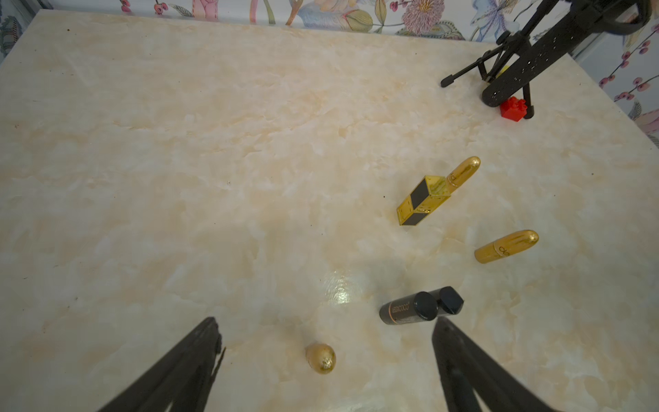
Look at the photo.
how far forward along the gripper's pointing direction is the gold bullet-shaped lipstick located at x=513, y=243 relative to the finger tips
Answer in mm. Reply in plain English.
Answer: About 134mm along the axis.
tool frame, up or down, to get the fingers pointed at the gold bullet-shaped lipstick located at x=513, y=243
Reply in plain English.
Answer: Move down.
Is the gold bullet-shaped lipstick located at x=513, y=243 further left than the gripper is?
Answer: Nope
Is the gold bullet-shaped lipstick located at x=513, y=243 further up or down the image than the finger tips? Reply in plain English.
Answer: The gold bullet-shaped lipstick located at x=513, y=243 is further up in the image.
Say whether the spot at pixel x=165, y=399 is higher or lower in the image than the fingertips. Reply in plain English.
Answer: The spot at pixel x=165, y=399 is lower in the image.
